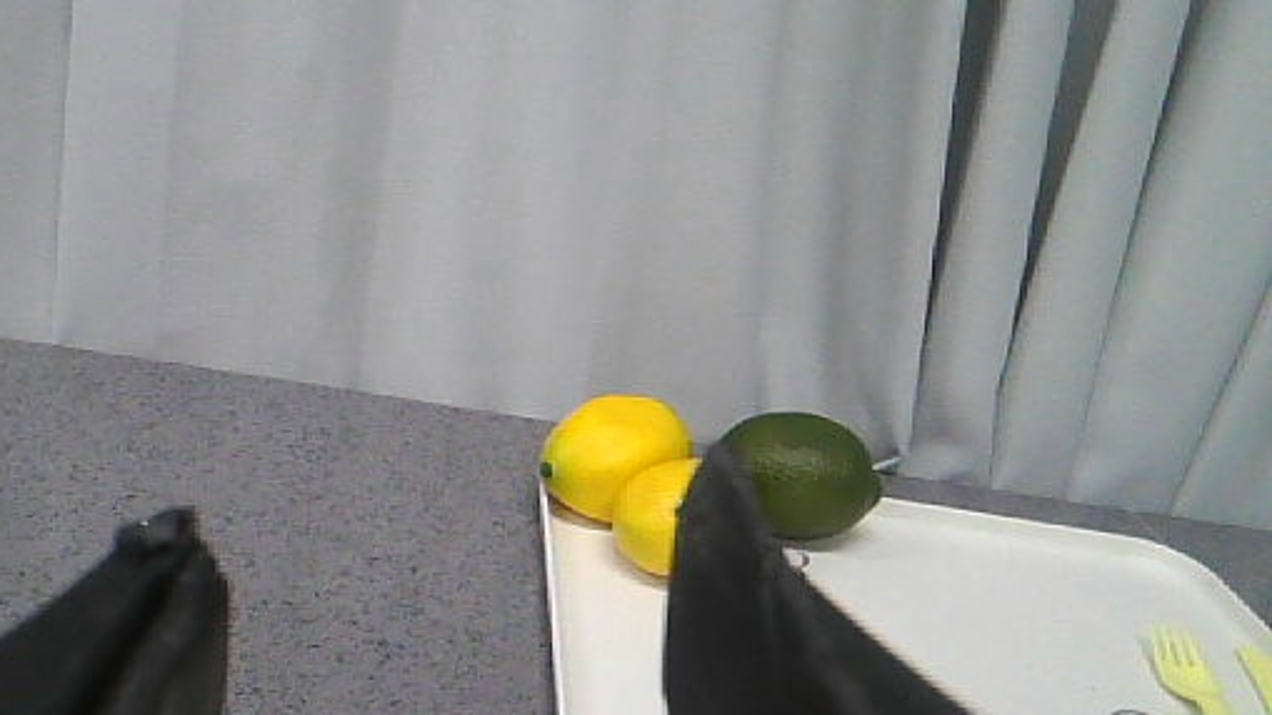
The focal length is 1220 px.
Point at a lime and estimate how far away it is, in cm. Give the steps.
Position in the image: (808, 461)
Edges: (776, 413), (843, 530)
Size in the image = √((843 − 776)² + (530 − 413)²) = 135 px
Physical size ≈ 7.0 cm
Depth = focal length × physical size ÷ size in the image = 1220 × 7.0 ÷ 135 = 63.3 cm
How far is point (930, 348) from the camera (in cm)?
74.2
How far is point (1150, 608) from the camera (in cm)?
66.4
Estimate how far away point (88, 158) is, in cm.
70.7
